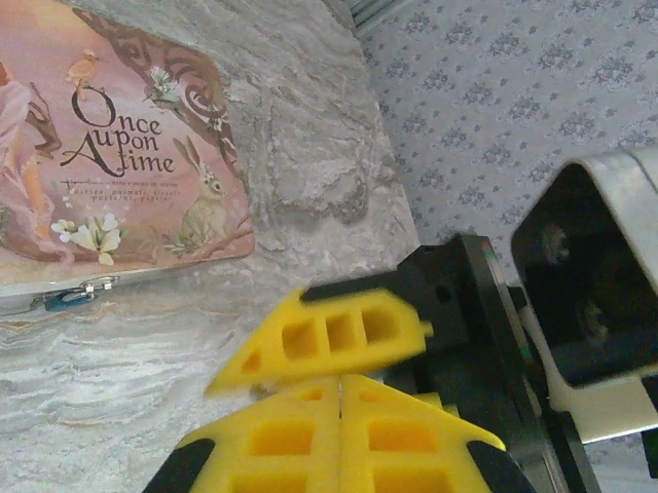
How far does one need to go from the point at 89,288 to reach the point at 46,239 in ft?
0.12

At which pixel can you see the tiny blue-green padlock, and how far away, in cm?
(71,298), 25.0 cm

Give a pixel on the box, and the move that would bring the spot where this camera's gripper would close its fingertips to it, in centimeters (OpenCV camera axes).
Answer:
(114,154), offset (-14.4, -9.5, 16.7)

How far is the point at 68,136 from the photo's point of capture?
24.0 cm

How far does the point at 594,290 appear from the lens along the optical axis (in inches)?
3.15

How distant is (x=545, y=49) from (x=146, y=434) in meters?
0.76

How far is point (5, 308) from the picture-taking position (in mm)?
264

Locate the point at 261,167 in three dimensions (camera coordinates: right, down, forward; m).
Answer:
(-0.087, -0.095, 0.483)

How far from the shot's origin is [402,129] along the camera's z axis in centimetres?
81.8

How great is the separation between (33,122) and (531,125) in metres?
0.69

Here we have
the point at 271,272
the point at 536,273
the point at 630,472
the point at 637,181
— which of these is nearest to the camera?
the point at 637,181

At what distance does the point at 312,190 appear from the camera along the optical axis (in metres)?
0.55

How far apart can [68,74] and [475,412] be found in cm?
29.0

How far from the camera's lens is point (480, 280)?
12.7 cm

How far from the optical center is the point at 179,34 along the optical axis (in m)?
0.43

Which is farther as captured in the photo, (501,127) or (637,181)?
(501,127)

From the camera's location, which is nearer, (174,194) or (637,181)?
(637,181)

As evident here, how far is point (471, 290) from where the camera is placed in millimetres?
127

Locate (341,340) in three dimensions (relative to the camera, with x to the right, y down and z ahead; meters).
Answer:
(0.002, 0.027, 0.119)
